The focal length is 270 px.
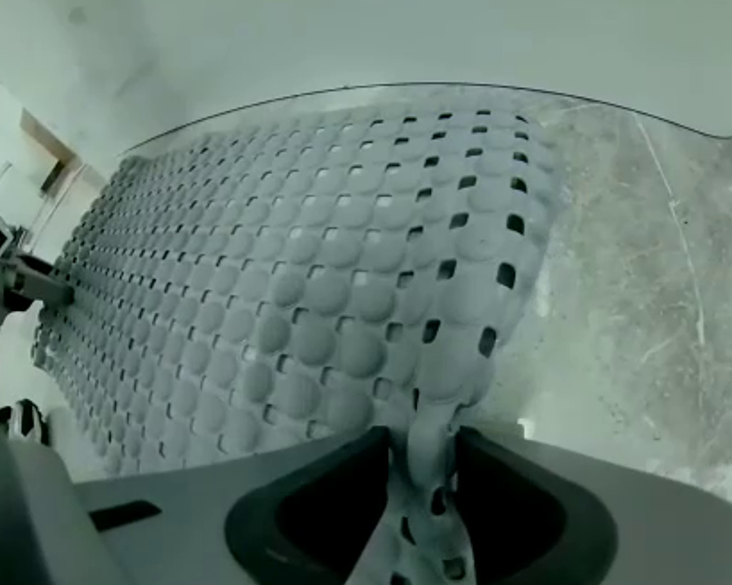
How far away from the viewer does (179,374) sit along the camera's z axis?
0.557ft

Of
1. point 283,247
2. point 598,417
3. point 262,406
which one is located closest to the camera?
point 598,417

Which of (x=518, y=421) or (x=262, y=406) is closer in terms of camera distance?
(x=518, y=421)

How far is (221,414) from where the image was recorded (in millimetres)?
146

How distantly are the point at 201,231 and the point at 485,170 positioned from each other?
0.711ft

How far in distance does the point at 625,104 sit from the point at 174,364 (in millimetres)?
399

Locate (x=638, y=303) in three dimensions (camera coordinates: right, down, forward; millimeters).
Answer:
(133, 5, 93)

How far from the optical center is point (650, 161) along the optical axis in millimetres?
112

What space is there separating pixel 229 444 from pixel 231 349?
5.3cm

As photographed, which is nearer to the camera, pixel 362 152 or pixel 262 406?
pixel 262 406

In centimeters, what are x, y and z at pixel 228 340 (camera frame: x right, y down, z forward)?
(-8.5, 2.9, 16.1)

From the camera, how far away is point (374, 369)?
0.384ft

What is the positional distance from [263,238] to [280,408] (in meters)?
0.11

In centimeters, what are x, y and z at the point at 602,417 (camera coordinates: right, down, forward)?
(10.1, 5.6, 8.4)

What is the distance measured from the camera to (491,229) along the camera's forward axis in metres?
0.11

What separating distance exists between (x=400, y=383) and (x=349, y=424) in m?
0.03

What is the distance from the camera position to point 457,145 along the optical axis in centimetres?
13.4

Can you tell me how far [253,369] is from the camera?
0.446 feet

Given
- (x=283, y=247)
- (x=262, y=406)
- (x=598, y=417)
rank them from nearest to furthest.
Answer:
(x=598, y=417) → (x=262, y=406) → (x=283, y=247)

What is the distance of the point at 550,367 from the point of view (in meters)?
0.10

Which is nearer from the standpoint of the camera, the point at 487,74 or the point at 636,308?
the point at 636,308

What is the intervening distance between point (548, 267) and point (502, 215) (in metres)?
0.04

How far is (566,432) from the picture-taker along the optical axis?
88 mm
